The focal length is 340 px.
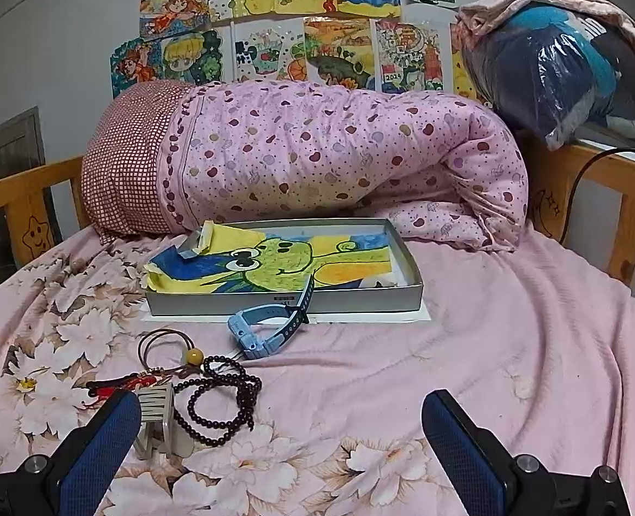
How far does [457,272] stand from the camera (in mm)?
461

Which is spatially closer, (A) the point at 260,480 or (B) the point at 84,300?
(A) the point at 260,480

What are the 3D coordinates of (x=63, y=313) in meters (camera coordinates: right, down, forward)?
(-0.373, 0.073, 0.388)

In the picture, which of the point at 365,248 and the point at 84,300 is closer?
the point at 84,300

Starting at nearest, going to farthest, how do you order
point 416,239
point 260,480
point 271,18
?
point 260,480
point 416,239
point 271,18

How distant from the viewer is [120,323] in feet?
1.20

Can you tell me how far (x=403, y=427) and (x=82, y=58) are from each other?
1.71 m

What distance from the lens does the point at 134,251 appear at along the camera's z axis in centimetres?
60.0

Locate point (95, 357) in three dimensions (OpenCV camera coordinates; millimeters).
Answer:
(-247, 107, 304)

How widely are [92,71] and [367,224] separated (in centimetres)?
138.5

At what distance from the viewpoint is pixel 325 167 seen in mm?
540

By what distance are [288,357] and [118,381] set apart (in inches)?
6.84

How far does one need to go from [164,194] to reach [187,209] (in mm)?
55

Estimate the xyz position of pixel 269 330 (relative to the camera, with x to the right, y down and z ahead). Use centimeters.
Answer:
(-5.2, 8.0, 36.5)

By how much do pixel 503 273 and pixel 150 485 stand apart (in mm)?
489

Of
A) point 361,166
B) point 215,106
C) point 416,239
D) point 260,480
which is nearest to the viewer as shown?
point 260,480

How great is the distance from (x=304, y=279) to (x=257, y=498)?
1.055 feet

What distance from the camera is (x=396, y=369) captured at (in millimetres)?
290

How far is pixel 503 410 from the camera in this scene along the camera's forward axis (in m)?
0.22

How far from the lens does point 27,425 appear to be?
195mm

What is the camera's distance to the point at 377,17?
3.471 feet

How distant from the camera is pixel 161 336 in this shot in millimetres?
348
